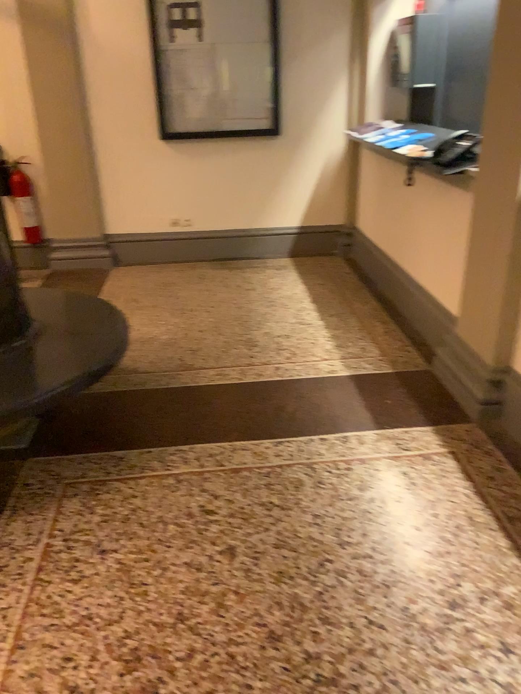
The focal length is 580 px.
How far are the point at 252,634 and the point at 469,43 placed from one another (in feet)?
12.0

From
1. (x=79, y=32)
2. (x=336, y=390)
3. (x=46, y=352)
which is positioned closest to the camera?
(x=46, y=352)

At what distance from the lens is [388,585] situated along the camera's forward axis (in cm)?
175

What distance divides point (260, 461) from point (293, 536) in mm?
450

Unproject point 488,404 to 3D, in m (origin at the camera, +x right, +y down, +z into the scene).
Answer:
(1.02, 0.29, 2.57)

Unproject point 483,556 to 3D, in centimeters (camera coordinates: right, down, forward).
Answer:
(72, 70, 185)

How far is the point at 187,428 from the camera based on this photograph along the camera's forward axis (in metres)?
2.58

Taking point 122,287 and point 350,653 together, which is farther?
point 122,287

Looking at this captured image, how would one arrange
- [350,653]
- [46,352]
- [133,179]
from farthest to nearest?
[133,179] > [46,352] > [350,653]

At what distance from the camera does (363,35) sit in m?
4.35

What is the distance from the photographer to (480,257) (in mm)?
2635

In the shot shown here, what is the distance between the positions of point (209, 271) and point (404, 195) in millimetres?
1639

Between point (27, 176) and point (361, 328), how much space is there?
116 inches

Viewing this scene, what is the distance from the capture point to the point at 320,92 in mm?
4559

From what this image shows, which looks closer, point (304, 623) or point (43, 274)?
point (304, 623)

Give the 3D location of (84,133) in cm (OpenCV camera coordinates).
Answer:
(-137, -162, 451)

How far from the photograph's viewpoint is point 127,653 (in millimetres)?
1577

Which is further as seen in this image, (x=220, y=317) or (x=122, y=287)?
(x=122, y=287)

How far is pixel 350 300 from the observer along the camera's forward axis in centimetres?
401

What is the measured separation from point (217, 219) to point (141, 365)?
216 centimetres

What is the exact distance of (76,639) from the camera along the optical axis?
162 cm

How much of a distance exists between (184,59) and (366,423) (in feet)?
10.7

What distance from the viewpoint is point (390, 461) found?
2328 mm
